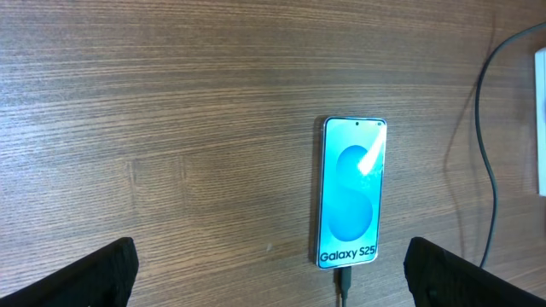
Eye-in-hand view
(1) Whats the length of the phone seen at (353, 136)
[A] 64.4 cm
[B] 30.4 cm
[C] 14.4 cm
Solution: C
